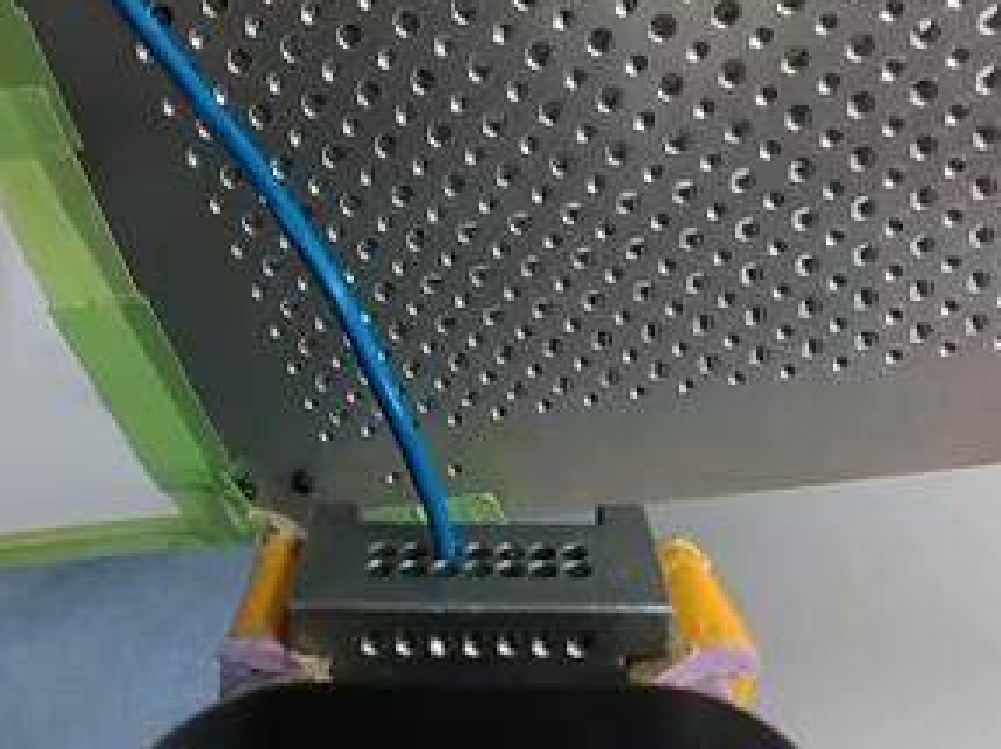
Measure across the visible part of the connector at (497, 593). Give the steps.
Actual size ≈ 4.5 cm
Edges: (288, 591), (670, 596)
Apparent size = √((670 − 288)² + (596 − 591)²) = 382 px
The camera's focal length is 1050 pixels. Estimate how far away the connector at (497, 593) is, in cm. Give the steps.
Distance = focal length × actual size / apparent size = 1050 × 4.5 / 382 = 12.4 cm
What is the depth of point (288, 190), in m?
0.39
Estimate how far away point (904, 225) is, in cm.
38.1
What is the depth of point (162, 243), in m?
0.41
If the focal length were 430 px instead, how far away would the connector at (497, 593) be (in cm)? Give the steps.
Distance = focal length × actual size / apparent size = 430 × 4.5 / 382 = 5.1 cm
